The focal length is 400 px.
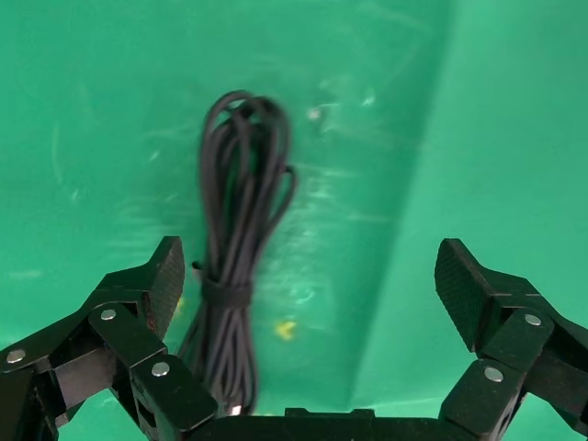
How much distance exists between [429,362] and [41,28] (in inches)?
10.56

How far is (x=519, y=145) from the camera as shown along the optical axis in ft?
0.660

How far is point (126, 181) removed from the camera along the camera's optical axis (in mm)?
208

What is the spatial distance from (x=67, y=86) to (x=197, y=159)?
7.4cm

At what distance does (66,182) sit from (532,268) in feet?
0.825

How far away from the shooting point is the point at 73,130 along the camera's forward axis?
204 mm

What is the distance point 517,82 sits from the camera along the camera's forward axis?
0.196m

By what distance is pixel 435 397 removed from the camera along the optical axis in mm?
229

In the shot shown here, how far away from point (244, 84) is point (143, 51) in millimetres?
52

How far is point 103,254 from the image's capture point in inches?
8.48

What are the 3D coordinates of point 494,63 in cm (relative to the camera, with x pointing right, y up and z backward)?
(9.7, 7.6, -19.5)

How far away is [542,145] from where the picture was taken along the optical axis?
0.201 metres

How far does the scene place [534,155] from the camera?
20.2 centimetres

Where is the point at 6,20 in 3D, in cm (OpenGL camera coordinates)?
(-14.2, 9.9, -19.5)
